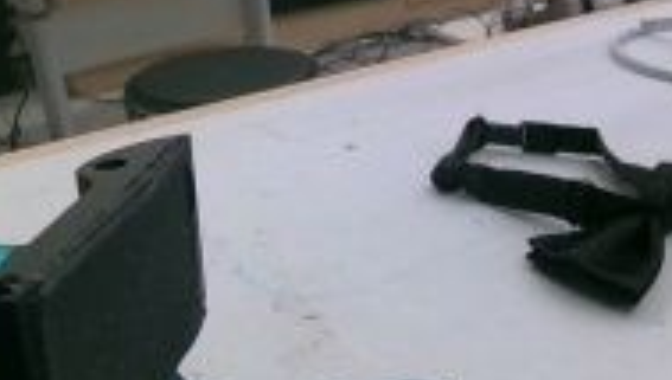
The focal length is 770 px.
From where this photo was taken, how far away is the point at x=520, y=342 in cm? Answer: ~23.6cm
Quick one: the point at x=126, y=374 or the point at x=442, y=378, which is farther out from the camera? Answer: The point at x=442, y=378
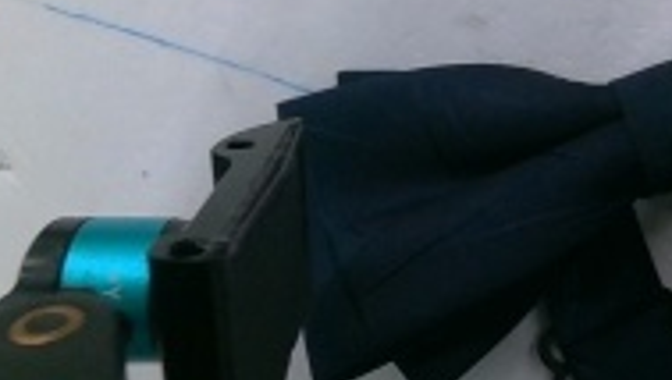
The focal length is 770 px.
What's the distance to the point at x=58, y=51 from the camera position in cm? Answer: ~15.8cm
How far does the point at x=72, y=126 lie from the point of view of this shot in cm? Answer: ~15.6cm
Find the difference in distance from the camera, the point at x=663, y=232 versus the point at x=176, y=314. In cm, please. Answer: ~3.3cm
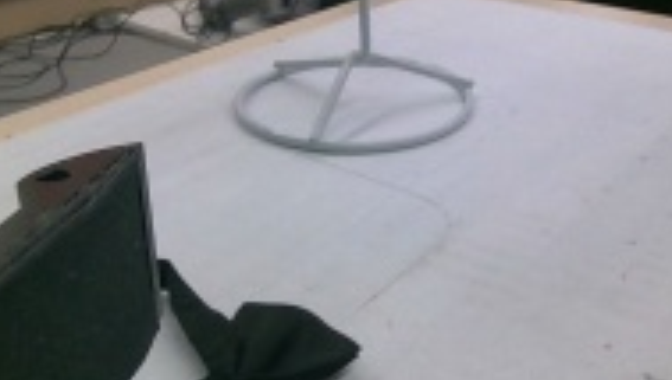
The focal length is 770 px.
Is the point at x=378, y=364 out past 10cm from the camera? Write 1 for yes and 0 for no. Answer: 1
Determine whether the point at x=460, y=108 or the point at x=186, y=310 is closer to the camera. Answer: The point at x=186, y=310
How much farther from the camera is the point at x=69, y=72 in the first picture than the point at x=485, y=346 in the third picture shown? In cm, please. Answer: 158.2cm
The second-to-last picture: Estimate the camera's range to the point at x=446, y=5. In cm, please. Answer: ~12.9cm
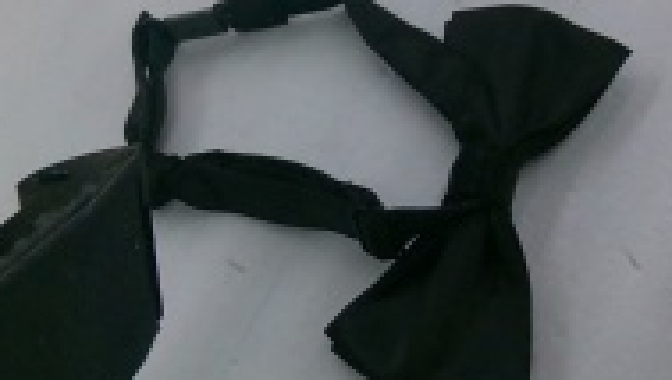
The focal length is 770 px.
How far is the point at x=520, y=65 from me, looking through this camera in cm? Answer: ~18.4cm
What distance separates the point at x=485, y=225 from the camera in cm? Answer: ~17.0cm
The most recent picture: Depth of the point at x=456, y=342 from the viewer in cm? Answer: ~16.5cm
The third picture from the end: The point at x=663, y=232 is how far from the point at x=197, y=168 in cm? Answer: ~8.3cm
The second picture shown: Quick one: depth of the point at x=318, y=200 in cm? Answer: ~11.2cm
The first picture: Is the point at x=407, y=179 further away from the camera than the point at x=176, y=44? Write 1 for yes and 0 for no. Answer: 0
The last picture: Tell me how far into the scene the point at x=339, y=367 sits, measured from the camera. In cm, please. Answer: ~18.2cm
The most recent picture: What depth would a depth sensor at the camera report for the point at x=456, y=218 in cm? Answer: ~17.2cm
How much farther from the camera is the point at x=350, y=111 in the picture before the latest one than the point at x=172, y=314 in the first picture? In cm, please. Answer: 34.4cm
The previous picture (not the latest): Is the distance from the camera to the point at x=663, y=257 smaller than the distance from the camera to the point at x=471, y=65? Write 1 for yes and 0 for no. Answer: 1
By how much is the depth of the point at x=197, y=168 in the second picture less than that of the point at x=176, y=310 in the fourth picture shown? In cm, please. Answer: 5.5cm
